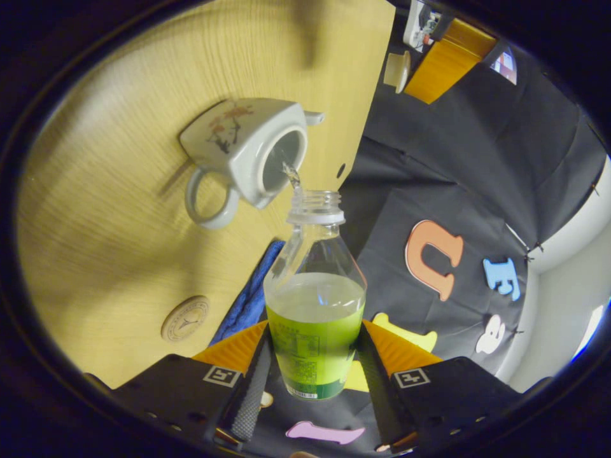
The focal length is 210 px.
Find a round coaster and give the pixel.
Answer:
(184, 318)

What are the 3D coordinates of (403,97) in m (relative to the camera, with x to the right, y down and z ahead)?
(0.392, -0.634, 0.603)

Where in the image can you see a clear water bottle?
[315,299]

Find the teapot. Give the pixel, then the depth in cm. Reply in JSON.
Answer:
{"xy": [247, 145], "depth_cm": 7.6}

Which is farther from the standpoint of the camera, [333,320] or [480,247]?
[480,247]

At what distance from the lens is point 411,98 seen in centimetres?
59.5

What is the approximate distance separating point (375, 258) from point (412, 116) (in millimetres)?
698

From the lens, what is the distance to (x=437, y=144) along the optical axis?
0.719m

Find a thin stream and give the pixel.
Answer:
(291,174)

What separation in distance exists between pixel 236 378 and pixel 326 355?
0.206 feet

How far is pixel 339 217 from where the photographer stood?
112 millimetres

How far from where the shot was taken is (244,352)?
3.52 inches

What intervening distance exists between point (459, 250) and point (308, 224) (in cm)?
96.3

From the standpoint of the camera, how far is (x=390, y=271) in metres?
0.656

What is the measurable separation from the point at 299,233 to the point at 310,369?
0.104 m

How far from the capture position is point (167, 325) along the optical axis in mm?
162

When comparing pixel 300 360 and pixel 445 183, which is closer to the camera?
pixel 300 360

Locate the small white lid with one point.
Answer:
[398,69]

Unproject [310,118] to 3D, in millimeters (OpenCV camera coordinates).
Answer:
(2, -86, 121)

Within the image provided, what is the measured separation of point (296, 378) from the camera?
0.366 feet

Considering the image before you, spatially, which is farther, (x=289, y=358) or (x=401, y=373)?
(x=289, y=358)

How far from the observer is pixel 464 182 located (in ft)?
2.751
